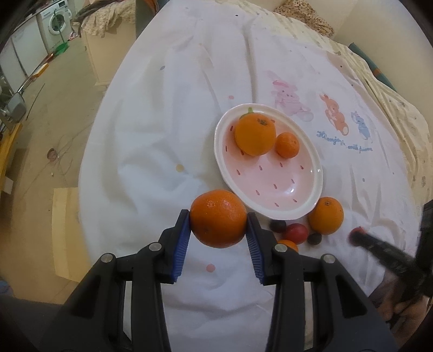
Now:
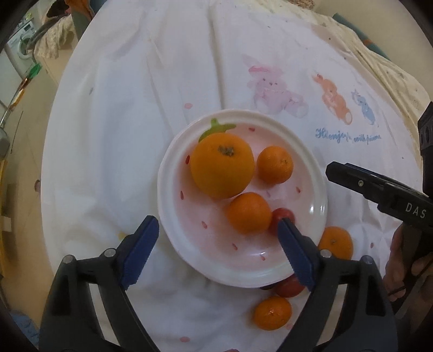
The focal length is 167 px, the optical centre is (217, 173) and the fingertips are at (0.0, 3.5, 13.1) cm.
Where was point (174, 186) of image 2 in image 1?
[222, 141]
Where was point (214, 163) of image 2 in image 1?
[254, 127]
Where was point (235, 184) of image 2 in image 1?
[265, 144]
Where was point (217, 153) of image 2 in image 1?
[255, 122]
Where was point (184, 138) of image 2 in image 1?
[230, 114]
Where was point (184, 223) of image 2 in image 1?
[227, 166]
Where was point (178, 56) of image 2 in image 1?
[223, 61]
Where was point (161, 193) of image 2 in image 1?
[215, 142]
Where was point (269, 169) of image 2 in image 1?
[284, 144]
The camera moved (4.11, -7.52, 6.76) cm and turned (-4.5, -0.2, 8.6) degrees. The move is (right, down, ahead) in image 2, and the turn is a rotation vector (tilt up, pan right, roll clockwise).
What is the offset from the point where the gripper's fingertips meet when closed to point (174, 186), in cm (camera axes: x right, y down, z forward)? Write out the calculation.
Same point in image 1: (222, 141)
Lens distortion: small
Corrected for the turn = (222, 141) rotated by (4.5, 0.2, -8.6) degrees = (217, 127)
Shift in y = 127 - 186 = -59 px
Pixels from centre = 127 - 173 = -46 px
Depth = (focal length × move down - pixels from centre × move ahead) / shift = (167 × (-7.52) - (-46) × 6.76) / (-59) = (-1255.84 - (-310.96)) / (-59) = -944.88 / (-59) = 16.0 cm
Right of the camera ≈ -4.3 cm
Down from the camera ≈ 1.3 cm
Offset = (right, down, depth) - fingertips = (-4.3, 1.3, 16.0) - (0.0, 3.5, 13.1) = (-4.3, -2.2, 2.9) cm
If I closed now, would that point be between the fingertips? no
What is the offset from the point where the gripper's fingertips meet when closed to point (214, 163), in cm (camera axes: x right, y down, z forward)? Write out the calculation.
Same point in image 1: (254, 127)
Lens distortion: small
Corrected for the turn = (254, 127) rotated by (4.5, 0.2, -8.6) degrees = (247, 107)
Shift in y = 107 - 163 = -56 px
Pixels from centre = 107 - 173 = -66 px
Depth = (focal length × move down - pixels from centre × move ahead) / shift = (167 × (-7.52) - (-66) × 6.76) / (-56) = (-1255.84 - (-446.16)) / (-56) = -809.68 / (-56) = 14.5 cm
Right of the camera = (x - centre x) × depth / focal length = (214 - 217) × 14.5 / 167 = -0.3 cm
Down from the camera = (y - centre y) × depth / focal length = (163 - 173) × 14.5 / 167 = -0.9 cm
Offset = (right, down, depth) - fingertips = (-0.3, -0.9, 14.5) - (0.0, 3.5, 13.1) = (-0.3, -4.4, 1.4) cm
If I closed now, would that point be between the fingertips? no
